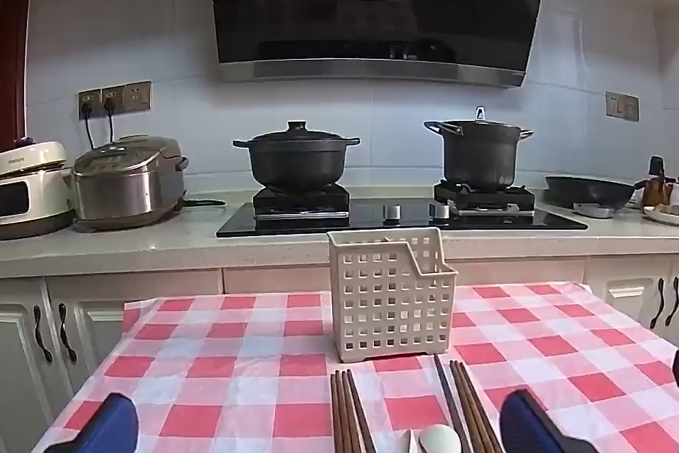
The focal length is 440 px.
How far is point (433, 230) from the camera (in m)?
0.567
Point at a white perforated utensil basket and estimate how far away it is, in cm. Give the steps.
Pixel: (390, 279)
Edges: (332, 297), (453, 291)
Size in pixels = √((453 - 332)² + (297 - 291)²) = 121 px
Physical size ≈ 14.7 cm
Depth = focal length × physical size / size in pixels = 440 × 14.7 / 121 = 53.5 cm
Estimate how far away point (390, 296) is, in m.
0.508
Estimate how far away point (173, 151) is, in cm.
105.7
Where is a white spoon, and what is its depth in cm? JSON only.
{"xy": [437, 439], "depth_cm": 35.8}
